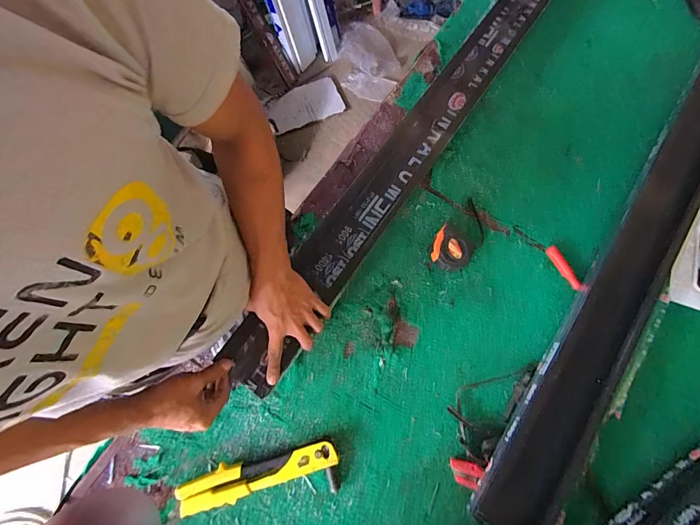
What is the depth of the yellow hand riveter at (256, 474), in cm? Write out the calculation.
Endpoints: (173, 496), (339, 457)
True size ≈ 27.3 cm
Apparent size = sqrt((339 - 173)^2 + (496 - 457)^2) = 171 px
Focal length ≈ 350 px
Depth = focal length * true size / apparent size = 350 * 27.3 / 171 = 55.9 cm
